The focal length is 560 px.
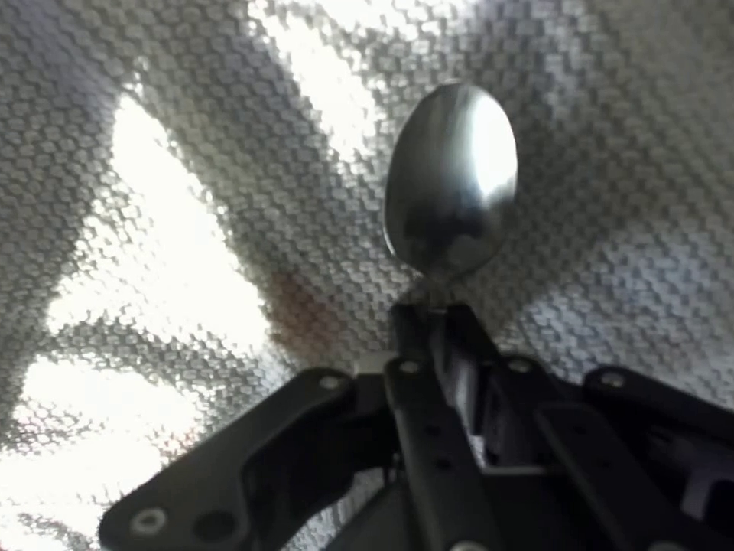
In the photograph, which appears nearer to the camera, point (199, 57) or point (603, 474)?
point (603, 474)

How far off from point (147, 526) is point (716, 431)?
99mm

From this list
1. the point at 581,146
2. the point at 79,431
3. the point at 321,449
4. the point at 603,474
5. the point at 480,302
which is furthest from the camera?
the point at 79,431

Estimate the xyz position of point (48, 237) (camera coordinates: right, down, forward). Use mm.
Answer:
(-95, -11, 162)

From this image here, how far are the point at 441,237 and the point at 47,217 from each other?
11.4 centimetres

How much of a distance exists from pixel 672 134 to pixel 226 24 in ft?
0.36

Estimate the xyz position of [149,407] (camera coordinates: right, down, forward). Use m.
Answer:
(-0.076, 0.046, 0.192)

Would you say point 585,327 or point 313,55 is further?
point 585,327

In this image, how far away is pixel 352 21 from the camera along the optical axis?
132mm

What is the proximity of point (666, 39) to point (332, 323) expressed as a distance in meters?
0.11

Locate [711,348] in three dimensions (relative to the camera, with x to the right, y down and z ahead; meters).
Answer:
(0.101, 0.022, 0.172)

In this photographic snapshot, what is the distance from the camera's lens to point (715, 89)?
13.7cm

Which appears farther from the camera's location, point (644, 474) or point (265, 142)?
point (265, 142)

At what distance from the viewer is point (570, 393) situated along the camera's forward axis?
0.13m

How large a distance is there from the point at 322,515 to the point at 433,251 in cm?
7.7

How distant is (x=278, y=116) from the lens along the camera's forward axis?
14.3cm

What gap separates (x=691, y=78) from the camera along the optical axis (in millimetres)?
136

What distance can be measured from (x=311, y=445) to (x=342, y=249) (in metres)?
0.06

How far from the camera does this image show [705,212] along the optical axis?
0.495ft

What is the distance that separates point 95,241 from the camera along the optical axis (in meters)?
0.16

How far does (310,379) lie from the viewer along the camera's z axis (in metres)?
0.12

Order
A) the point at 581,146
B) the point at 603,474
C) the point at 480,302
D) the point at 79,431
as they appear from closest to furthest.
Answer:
the point at 603,474 < the point at 581,146 < the point at 480,302 < the point at 79,431

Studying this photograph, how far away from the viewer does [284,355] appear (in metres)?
0.18
